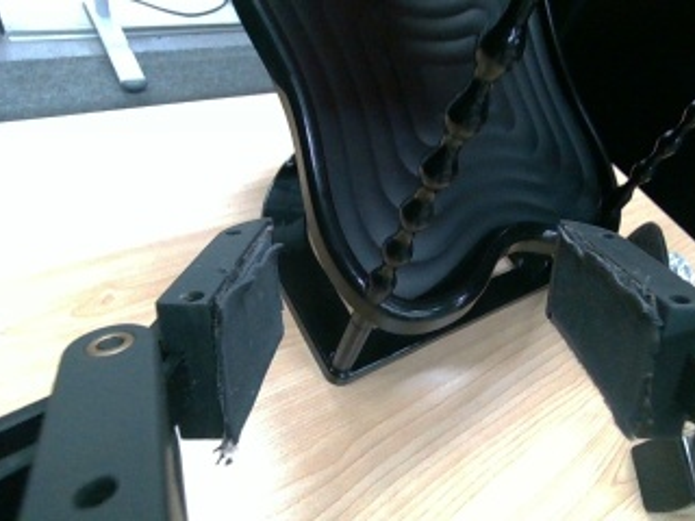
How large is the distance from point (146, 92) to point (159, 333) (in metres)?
1.567

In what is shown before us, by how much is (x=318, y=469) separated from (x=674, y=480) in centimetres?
26.1

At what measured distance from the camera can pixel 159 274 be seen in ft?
1.221

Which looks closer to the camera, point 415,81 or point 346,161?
point 346,161

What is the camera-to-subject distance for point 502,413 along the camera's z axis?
1.195 feet

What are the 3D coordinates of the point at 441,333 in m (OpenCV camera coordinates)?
(0.080, 0.061, 0.393)

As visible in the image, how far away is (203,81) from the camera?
5.081 ft

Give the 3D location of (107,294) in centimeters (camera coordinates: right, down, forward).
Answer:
(-17.2, 2.4, 35.3)

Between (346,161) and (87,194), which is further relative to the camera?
(87,194)

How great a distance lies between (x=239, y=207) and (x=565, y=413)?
1.088 feet

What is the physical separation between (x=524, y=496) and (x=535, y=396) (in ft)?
0.270

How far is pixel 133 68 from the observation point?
1.434 meters

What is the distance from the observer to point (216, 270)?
0.084m

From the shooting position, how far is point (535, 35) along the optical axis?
392 mm

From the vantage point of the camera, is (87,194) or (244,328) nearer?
(244,328)

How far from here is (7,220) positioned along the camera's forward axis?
372mm

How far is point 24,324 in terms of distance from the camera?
32.8cm

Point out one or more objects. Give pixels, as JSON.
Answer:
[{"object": "black tray", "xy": [448, 107]}]
